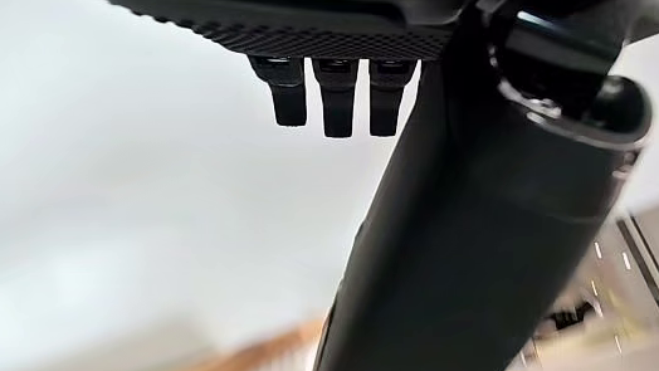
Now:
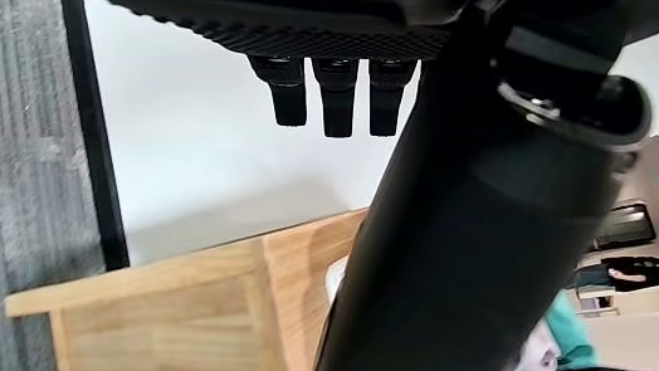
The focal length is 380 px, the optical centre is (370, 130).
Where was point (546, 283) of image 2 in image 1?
on the gripper
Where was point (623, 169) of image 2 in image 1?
on the gripper
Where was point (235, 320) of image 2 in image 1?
out of view
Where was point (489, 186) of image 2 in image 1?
on the gripper
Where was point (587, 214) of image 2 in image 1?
on the gripper
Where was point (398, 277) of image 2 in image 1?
on the gripper
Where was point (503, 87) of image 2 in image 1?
on the gripper
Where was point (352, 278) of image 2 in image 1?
on the gripper
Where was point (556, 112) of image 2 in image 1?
on the gripper
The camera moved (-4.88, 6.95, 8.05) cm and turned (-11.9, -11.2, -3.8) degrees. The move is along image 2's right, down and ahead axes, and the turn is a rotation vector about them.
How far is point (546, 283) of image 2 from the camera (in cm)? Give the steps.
In image 1: it moves with the camera, so can't triangulate
Depth by eye ≈ 6.7 cm
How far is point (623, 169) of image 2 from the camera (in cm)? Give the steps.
In image 1: it moves with the camera, so can't triangulate
Depth by eye ≈ 5.9 cm
